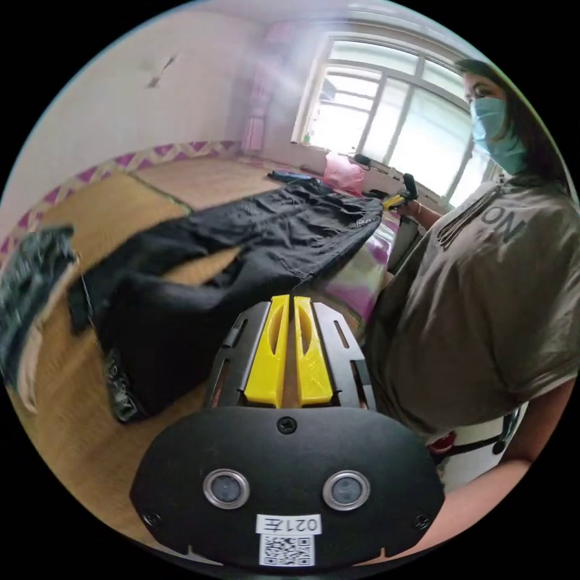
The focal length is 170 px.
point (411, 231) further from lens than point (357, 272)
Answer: Yes
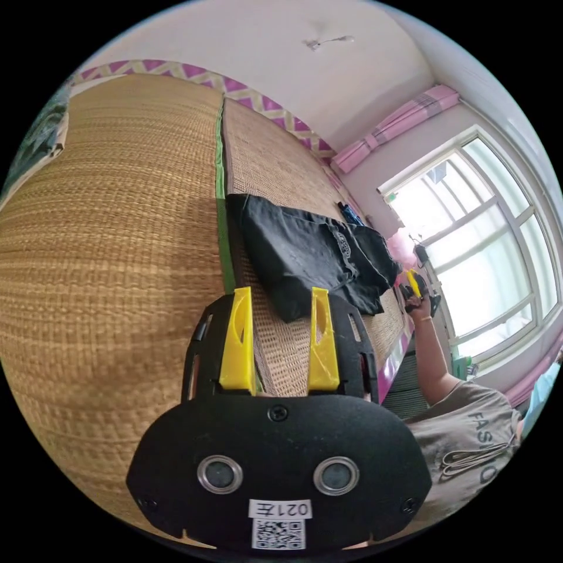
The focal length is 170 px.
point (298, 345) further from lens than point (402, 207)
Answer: No
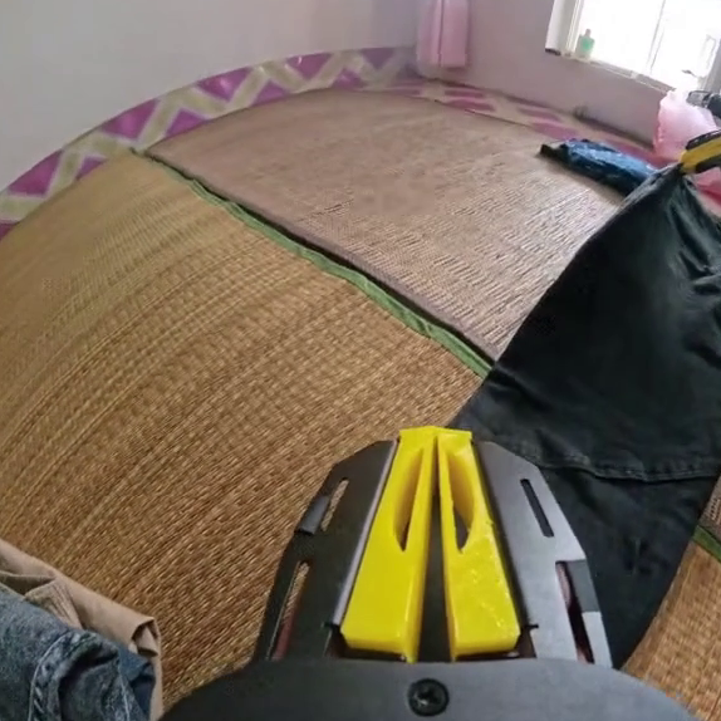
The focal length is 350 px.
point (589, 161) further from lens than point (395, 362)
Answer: Yes
